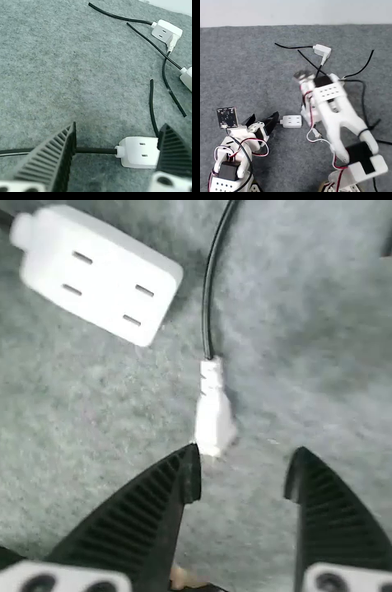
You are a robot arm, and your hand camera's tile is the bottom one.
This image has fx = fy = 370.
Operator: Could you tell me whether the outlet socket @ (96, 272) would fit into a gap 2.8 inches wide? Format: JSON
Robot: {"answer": true}
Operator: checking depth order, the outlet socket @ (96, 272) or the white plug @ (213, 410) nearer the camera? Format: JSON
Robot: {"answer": "outlet socket"}
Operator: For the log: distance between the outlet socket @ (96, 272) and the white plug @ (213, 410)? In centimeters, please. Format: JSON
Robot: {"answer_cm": 7.0}
